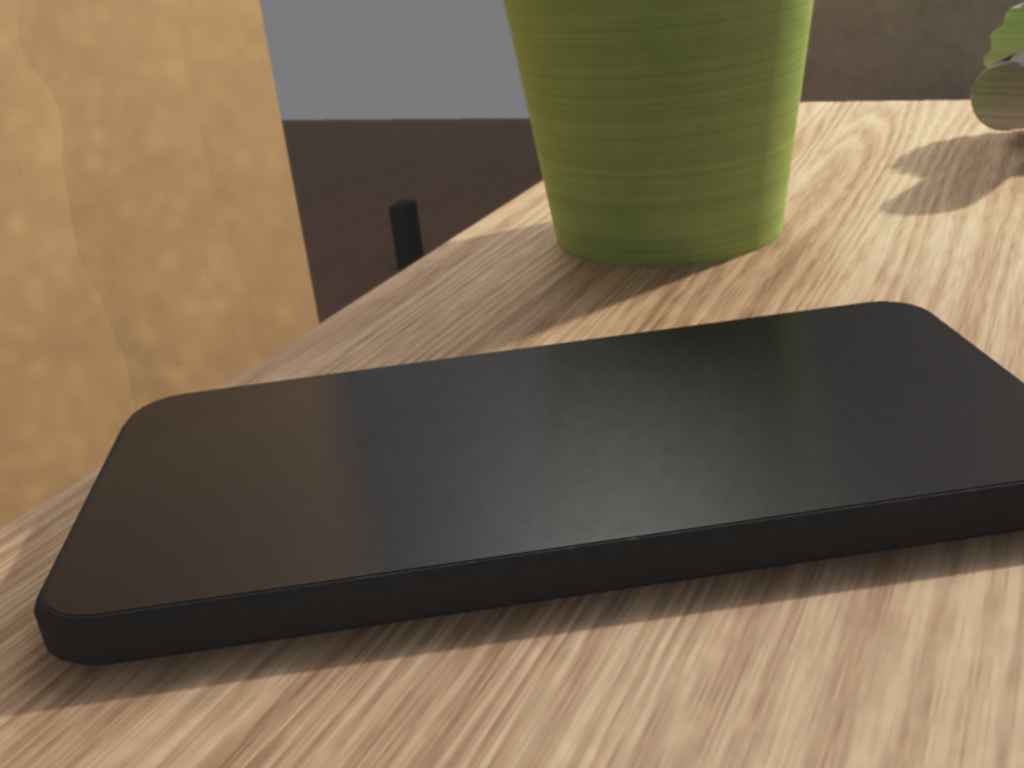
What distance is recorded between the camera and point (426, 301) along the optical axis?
10.78 inches

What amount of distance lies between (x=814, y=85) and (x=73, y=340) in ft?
1.686

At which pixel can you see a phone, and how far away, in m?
(534, 479), 0.170 m

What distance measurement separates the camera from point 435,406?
0.649 feet

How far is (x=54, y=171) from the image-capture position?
452 millimetres

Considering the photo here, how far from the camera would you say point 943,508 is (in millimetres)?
154

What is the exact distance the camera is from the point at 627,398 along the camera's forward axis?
193 millimetres

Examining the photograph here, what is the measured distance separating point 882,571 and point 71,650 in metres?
0.112

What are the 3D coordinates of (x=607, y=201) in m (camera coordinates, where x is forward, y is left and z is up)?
(0.274, -0.024, 0.046)

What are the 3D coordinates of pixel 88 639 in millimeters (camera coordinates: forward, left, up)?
(148, 57, -34)

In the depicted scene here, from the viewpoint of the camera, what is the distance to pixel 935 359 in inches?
7.66

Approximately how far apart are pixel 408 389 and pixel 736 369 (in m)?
0.061

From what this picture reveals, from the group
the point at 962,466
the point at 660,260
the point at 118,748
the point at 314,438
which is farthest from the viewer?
the point at 660,260

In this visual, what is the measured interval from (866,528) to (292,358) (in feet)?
0.457

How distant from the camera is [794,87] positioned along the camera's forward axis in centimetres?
27.1

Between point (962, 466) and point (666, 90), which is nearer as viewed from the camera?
point (962, 466)

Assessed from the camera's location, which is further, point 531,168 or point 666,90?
point 531,168

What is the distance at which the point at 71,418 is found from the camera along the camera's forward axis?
18.60 inches
